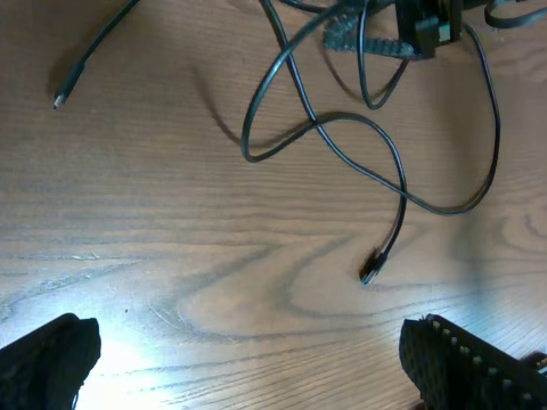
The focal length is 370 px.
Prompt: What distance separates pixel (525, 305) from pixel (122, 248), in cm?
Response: roughly 55.3 centimeters

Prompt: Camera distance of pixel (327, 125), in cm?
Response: Looks like 33.0 centimeters.

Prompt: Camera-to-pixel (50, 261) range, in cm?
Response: About 21.4 centimeters from the camera.

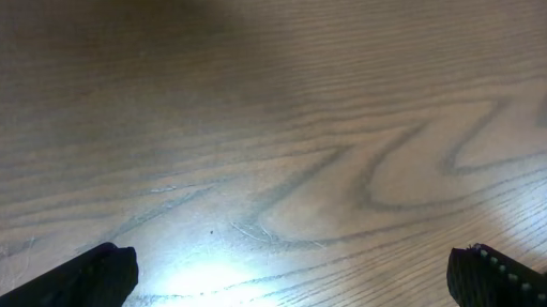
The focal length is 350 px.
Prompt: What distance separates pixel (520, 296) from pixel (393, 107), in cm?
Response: roughly 24.2 centimeters

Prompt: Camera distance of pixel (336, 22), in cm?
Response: Looks like 27.8 centimeters.

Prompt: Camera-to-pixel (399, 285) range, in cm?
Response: About 30.0 centimeters from the camera.

